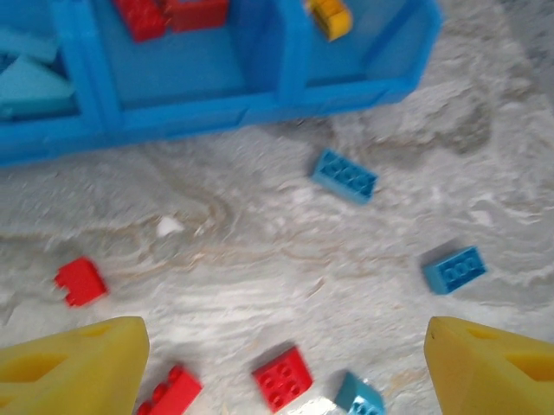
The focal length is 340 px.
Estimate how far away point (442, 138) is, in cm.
42.7
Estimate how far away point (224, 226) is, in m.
0.314
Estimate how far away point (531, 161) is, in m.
0.467
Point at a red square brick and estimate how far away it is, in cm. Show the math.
Pixel: (281, 377)
Endpoints: (262, 392), (306, 365)
Size in the image = √((306 − 262)² + (392 − 365)²) = 52 px
Real size ≈ 4.3 cm
Depth = focal length × real size ÷ size in the image = 340 × 4.3 ÷ 52 = 28.1 cm
